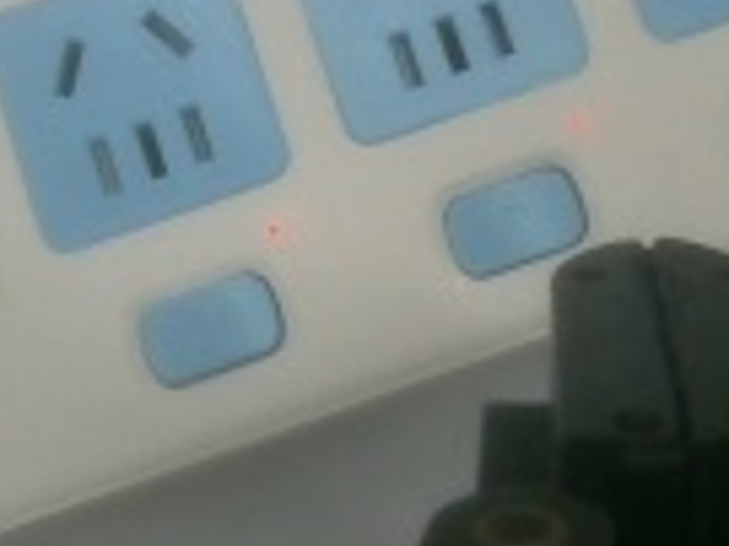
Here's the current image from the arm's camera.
[INFO] camera proximity point (137, 451) vs point (537, 516): Point (537, 516)
[INFO] camera proximity point (591, 418) vs point (661, 164): Point (591, 418)
[INFO] estimated 3D distance, point (537, 516) to point (261, 208): 0.09m
[INFO] point (261, 208) camera range: 0.16m
[INFO] point (29, 240) z distance from camera: 0.16m
[INFO] 3D dist point (153, 300) to point (29, 240): 0.02m
[INFO] depth to point (153, 300): 0.16m
